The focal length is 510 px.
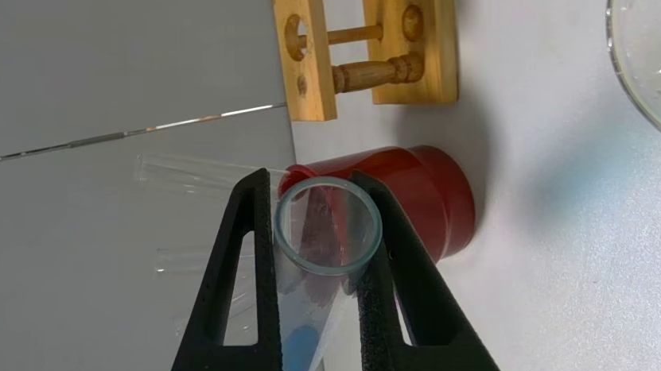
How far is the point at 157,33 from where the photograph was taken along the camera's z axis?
41.3cm

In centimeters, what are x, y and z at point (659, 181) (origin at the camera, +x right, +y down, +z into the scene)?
(12.7, -0.1, 21.6)

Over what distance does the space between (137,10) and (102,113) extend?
8.7 centimetres

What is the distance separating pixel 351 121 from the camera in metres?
0.396

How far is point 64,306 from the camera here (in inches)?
15.92

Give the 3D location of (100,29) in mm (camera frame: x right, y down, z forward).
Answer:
(-181, -123, 389)

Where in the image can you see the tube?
[301,349]

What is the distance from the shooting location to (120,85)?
1.324 ft

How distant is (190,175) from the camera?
0.447 metres

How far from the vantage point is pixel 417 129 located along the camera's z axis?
1.088 feet

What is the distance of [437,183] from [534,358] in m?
0.109

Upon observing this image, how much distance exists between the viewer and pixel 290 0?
0.251 metres

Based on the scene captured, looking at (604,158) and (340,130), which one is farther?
(340,130)

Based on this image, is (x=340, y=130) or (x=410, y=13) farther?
(x=340, y=130)

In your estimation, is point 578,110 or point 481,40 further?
point 481,40

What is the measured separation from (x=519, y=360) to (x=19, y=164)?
0.372 meters

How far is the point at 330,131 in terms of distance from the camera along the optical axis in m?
0.425

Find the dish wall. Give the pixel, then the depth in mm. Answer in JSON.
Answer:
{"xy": [652, 83], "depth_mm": 176}

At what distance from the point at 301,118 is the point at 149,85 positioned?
0.206 m
